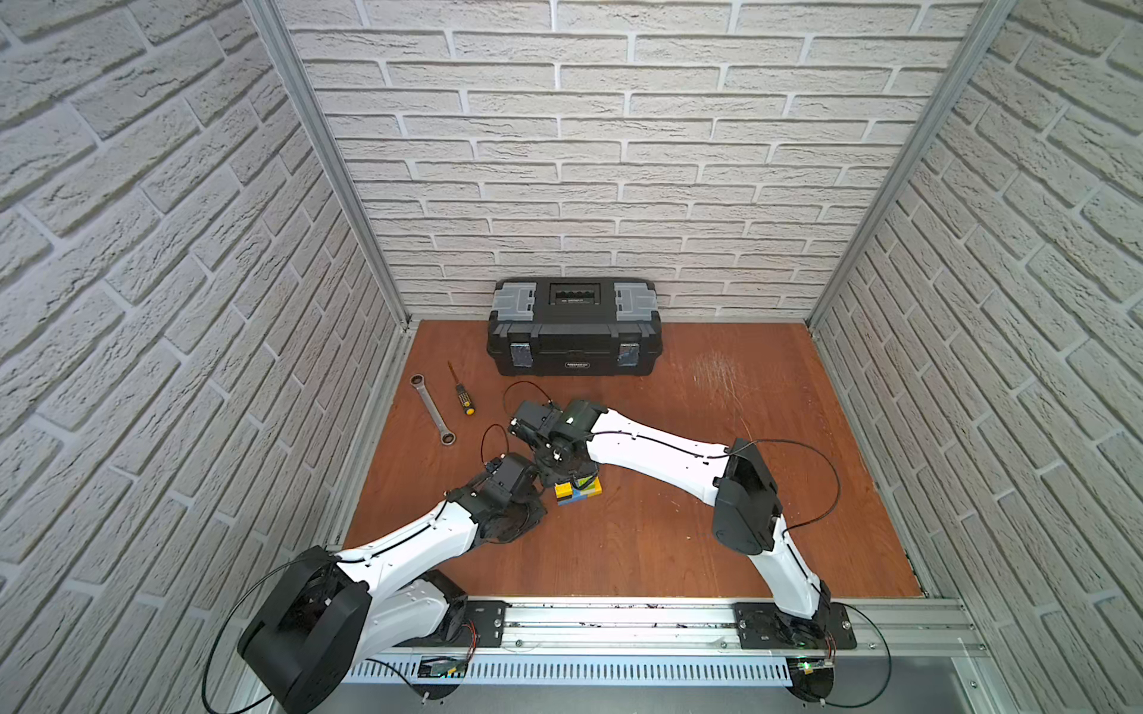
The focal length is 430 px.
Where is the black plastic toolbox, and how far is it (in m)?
(538, 326), 0.970 m
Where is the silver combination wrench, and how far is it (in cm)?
(446, 437), 98.6 cm
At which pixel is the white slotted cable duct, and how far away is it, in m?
(403, 670), 0.716 m
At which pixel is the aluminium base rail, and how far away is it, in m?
(544, 629), 0.771 m
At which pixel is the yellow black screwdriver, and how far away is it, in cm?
(464, 399), 102.5 cm
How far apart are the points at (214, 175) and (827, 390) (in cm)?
127.9
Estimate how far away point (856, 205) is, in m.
0.992
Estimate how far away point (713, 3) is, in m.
0.711
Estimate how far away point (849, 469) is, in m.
0.951
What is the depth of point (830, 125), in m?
0.861
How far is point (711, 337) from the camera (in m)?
1.197
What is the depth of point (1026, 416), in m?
0.657
